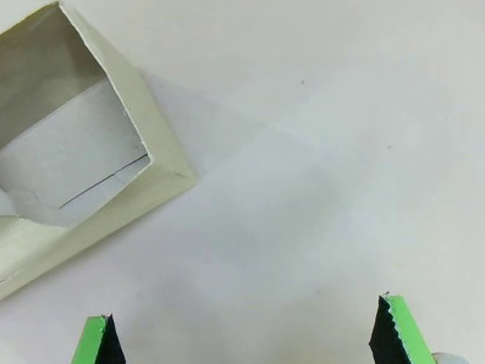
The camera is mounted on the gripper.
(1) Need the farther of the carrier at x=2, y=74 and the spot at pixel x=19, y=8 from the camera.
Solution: The spot at pixel x=19, y=8, by depth.
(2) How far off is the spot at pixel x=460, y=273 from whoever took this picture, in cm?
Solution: About 22.5 cm from the camera.
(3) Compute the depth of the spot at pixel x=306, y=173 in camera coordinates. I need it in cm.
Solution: It's roughly 24.0 cm from the lens.
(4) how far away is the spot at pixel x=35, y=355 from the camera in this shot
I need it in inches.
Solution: Roughly 9.5 in from the viewpoint.
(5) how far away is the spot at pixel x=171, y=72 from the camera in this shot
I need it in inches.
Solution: It's 10.0 in away.
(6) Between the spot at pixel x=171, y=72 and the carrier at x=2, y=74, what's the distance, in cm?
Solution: Just about 9.9 cm.
